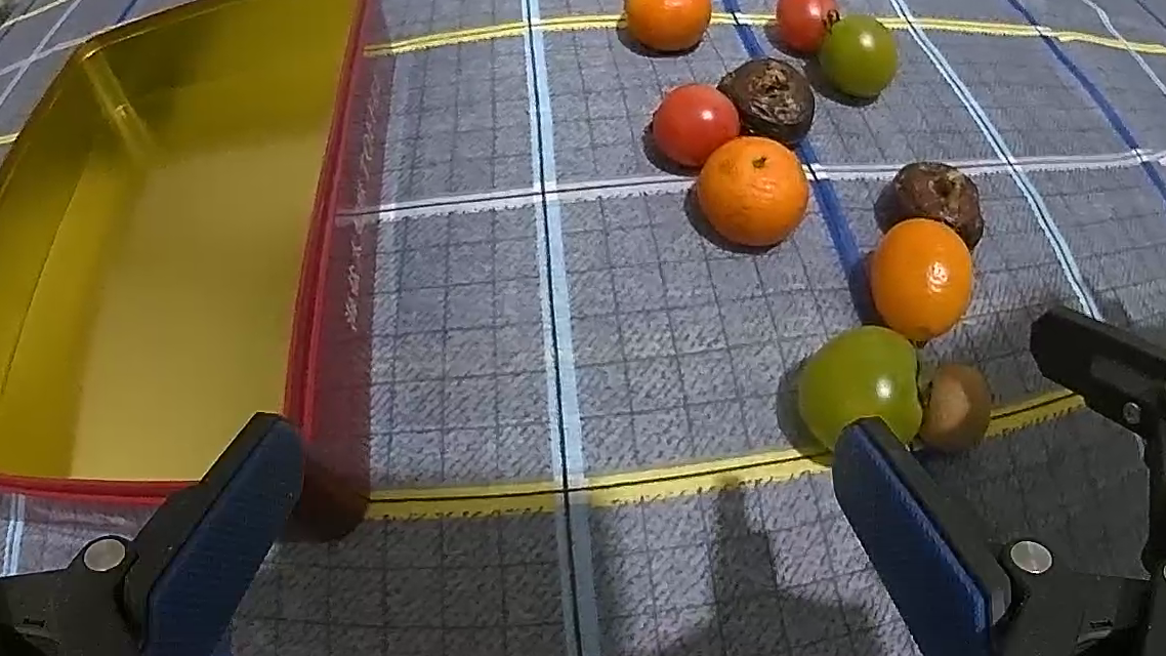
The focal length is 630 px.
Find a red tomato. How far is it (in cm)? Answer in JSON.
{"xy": [697, 116], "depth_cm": 21.3}
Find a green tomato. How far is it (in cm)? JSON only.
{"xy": [862, 371], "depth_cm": 14.5}
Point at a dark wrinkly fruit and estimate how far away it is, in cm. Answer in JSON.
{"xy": [771, 97], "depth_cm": 22.3}
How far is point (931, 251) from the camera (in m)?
0.165
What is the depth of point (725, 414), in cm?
17.1
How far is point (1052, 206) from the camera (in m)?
0.210
